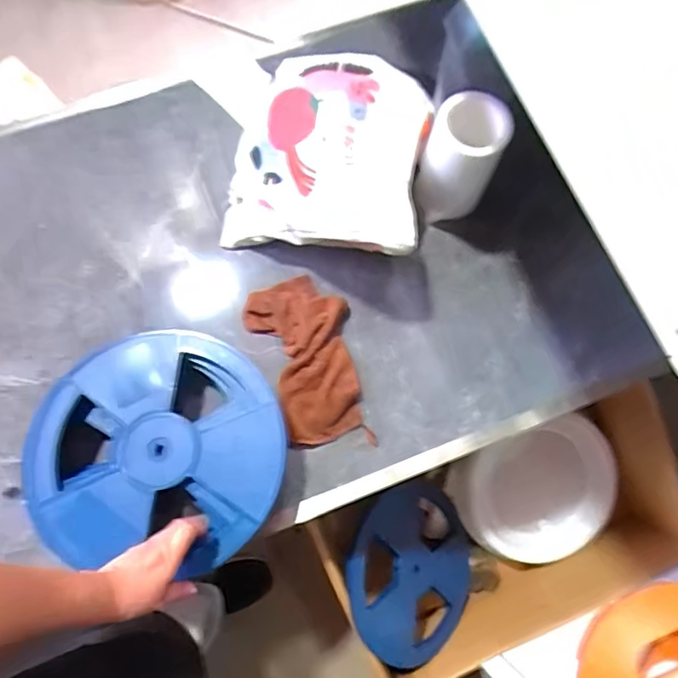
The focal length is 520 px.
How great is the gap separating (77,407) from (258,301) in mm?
293

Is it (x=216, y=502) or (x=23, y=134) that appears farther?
(x=23, y=134)

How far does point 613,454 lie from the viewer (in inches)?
41.30

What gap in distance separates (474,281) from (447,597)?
638 millimetres

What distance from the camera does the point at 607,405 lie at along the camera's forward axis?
102.2 cm

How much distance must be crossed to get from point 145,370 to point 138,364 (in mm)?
16

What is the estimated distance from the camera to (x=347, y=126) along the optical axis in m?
0.719

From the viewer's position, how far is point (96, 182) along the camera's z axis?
1037mm

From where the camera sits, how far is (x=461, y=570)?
3.443 feet

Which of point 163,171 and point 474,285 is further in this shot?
point 163,171

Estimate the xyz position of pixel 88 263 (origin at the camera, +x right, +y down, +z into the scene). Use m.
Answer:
(-0.402, -0.121, 0.836)

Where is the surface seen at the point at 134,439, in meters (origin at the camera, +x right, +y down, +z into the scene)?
(-0.275, 0.135, 0.701)

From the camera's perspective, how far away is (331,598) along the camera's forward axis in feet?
3.411

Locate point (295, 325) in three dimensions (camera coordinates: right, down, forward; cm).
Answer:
(-6.6, -2.0, 78.1)

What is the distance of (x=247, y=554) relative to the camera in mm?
1054

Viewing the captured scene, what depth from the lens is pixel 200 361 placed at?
72.7 cm

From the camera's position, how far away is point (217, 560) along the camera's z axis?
649 mm

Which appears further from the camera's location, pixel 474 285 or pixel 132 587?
pixel 474 285

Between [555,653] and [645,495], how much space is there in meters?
0.359

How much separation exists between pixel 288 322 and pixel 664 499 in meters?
0.818

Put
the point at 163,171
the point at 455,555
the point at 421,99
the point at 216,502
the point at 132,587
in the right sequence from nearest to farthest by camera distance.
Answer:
the point at 132,587 → the point at 216,502 → the point at 421,99 → the point at 163,171 → the point at 455,555

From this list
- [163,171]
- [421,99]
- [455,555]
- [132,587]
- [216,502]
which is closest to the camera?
[132,587]

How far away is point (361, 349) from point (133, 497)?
1.227ft
